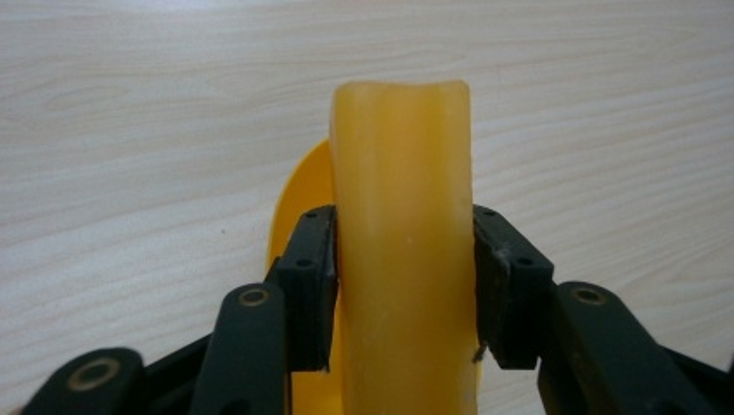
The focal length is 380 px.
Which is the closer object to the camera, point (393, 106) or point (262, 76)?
point (393, 106)

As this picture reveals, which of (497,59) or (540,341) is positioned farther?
(497,59)

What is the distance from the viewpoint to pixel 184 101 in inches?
7.44

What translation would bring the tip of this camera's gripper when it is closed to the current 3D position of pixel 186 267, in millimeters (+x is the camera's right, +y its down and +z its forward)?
(-91, 19, 55)

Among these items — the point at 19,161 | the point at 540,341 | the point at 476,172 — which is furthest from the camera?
the point at 476,172

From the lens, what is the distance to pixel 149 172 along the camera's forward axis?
176 mm

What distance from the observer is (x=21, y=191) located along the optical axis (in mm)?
162

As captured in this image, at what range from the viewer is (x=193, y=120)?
0.615 feet

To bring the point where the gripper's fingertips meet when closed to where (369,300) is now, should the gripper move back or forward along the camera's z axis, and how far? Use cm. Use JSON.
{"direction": "back", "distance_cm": 3.2}

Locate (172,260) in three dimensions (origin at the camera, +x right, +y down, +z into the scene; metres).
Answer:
(-0.088, 0.024, 0.168)

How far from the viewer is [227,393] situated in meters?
0.05

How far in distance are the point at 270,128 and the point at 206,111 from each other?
33 mm

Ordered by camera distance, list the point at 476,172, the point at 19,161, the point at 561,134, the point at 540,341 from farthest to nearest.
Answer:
the point at 561,134 > the point at 476,172 > the point at 19,161 > the point at 540,341

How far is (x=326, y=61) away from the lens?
0.705ft

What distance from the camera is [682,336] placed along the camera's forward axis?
223 mm

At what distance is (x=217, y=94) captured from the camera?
19.4cm

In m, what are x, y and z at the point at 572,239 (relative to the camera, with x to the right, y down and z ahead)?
(0.122, 0.019, 0.223)

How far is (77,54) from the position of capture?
0.18 meters

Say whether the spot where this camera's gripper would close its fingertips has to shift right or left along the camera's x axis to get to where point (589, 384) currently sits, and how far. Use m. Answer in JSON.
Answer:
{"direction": "right", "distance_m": 0.022}

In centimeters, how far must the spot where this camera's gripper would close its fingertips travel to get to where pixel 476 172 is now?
12.3

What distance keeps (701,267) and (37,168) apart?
0.38 m

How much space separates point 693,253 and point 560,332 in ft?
0.83

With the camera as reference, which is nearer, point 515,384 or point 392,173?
point 392,173

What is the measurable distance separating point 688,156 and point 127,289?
0.35 metres

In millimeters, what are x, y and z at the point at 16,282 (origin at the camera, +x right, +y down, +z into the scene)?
(-143, 31, 152)

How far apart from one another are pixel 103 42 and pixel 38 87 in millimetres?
36

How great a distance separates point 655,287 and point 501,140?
131mm
